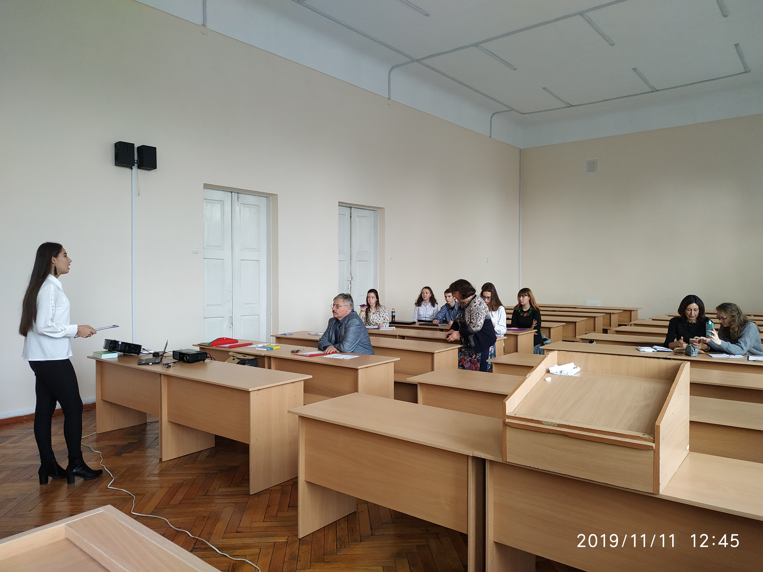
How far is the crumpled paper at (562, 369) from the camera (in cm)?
251.5
